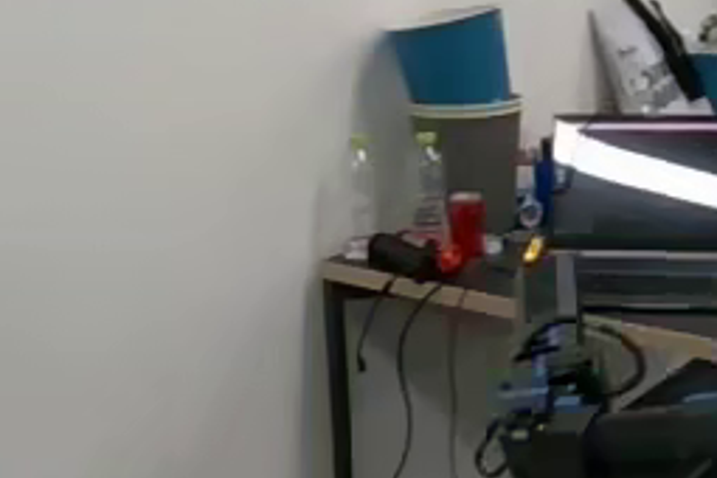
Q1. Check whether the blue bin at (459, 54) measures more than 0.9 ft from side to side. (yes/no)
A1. no

